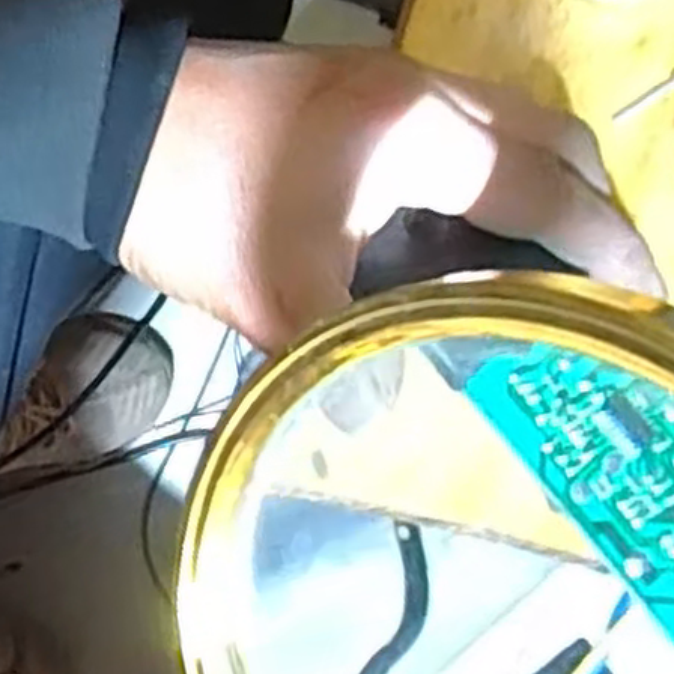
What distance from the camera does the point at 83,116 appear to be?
0.25 meters

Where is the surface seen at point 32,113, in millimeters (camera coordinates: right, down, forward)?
(-73, -53, 245)

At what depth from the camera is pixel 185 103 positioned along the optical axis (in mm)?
254

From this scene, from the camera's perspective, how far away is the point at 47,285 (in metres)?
0.46

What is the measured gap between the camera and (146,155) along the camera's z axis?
25.2 cm

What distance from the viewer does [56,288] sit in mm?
463

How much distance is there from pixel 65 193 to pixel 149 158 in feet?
0.10

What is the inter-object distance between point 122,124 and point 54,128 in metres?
0.02

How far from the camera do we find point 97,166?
25.4cm

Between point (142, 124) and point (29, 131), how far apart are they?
0.090 feet

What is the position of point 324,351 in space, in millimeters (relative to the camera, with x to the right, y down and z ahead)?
(-2, 2, 133)

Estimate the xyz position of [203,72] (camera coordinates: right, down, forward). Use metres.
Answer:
(-0.033, -0.066, 0.259)

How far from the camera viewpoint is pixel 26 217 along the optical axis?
0.927 feet

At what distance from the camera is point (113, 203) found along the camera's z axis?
25.8cm

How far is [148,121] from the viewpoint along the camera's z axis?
0.826 ft
